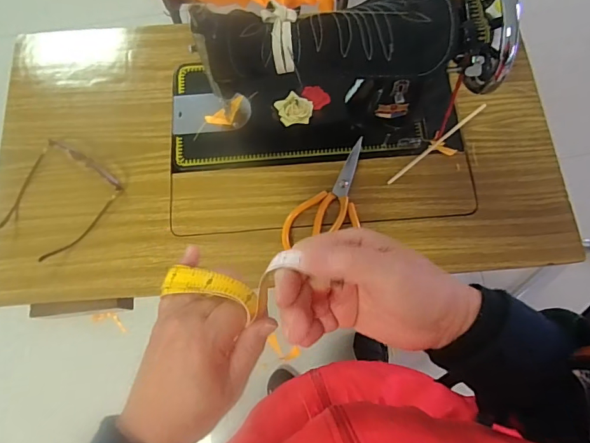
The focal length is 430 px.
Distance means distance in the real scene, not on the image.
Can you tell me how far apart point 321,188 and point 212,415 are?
0.37m

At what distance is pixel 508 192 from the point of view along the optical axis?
592 millimetres

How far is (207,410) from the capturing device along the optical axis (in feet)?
0.94

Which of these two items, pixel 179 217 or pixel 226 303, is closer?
pixel 226 303

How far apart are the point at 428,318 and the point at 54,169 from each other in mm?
546

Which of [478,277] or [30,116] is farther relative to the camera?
[478,277]

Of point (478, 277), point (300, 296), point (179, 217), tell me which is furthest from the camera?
point (478, 277)

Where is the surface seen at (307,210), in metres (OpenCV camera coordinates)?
(0.016, -0.015, 0.582)

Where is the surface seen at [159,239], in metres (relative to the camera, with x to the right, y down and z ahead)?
(-0.182, 0.023, 0.582)

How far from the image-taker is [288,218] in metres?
0.58

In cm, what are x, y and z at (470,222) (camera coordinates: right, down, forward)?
(23.7, 0.0, 58.7)

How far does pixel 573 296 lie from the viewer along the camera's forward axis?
1326mm

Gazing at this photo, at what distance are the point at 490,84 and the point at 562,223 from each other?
0.755 feet

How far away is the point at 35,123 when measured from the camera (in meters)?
0.62

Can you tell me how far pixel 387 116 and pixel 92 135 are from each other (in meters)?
0.42

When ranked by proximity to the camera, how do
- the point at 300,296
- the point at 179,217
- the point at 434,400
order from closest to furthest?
1. the point at 300,296
2. the point at 434,400
3. the point at 179,217

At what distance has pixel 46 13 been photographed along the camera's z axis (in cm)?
144.3

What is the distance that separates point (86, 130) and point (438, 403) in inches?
22.31

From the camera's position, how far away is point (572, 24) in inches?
66.38

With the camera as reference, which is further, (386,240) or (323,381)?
(323,381)

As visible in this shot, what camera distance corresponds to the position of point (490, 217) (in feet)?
1.92

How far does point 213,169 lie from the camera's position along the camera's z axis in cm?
61.1

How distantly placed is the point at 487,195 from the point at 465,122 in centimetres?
10.9
